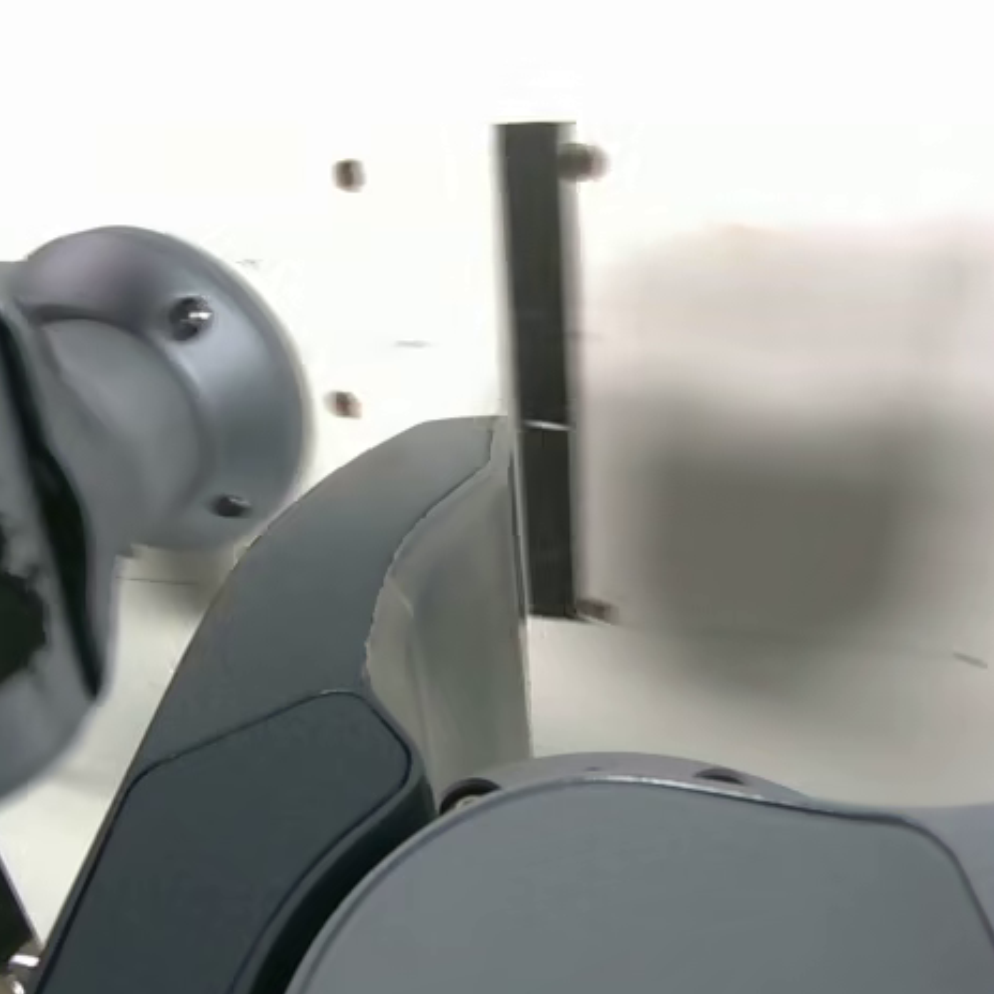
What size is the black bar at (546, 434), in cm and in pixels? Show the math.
Physical size ≈ 14.7 cm
Edge pixels: (533, 126), (554, 616)
Apparent size = √((554 - 533)² + (616 - 126)²) = 490 px
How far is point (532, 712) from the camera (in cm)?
29.6
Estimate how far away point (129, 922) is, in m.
0.06
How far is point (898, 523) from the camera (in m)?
0.23
